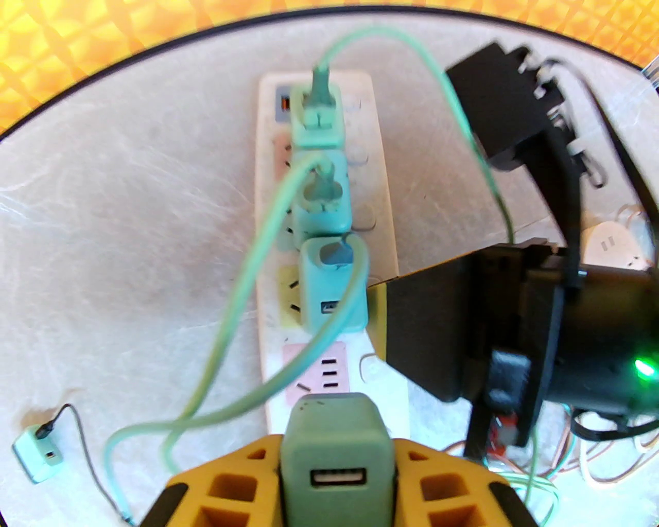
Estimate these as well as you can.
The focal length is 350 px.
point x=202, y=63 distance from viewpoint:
10 inches
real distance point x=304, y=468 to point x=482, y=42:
15 inches
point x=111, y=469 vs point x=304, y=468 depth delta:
5 inches
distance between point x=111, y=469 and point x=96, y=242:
7 inches
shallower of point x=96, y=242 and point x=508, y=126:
point x=508, y=126
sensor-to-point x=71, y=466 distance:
7 inches
